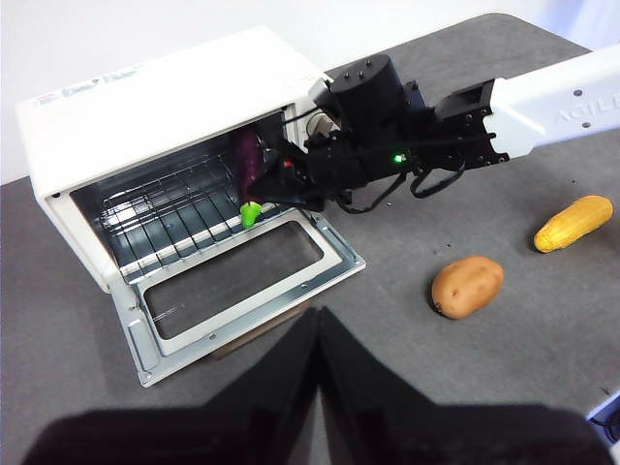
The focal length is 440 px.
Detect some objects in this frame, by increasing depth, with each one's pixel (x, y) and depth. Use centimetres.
brown potato: [467, 285], 51.4 cm
yellow corn cob: [587, 213], 59.6 cm
white toaster oven: [247, 280], 60.4 cm

